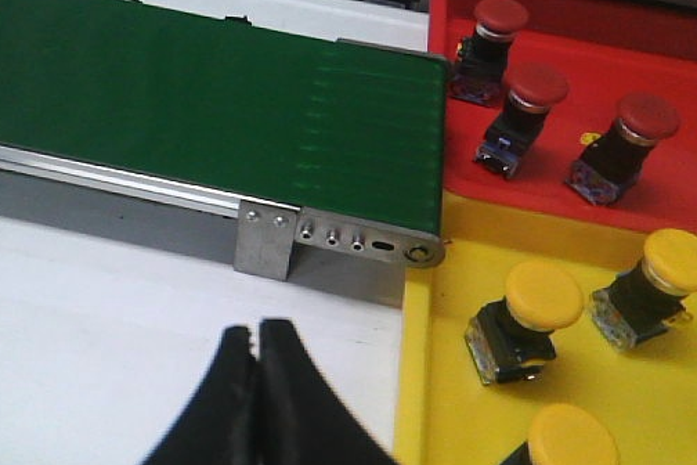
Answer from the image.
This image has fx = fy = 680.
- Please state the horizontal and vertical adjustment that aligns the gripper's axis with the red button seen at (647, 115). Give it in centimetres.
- Right: 23.7 cm and down: 3.4 cm
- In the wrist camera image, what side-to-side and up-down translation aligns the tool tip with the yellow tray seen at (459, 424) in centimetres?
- Right: 10.7 cm and down: 17.6 cm
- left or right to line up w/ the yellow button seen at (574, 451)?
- Right
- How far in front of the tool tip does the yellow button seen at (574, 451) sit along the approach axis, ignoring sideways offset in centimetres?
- 13.4 cm
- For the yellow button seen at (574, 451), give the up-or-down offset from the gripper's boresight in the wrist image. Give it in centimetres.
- Down: 13.2 cm
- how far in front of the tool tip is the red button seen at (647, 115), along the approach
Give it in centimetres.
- 31.3 cm
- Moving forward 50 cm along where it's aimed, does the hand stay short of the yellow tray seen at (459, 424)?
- No
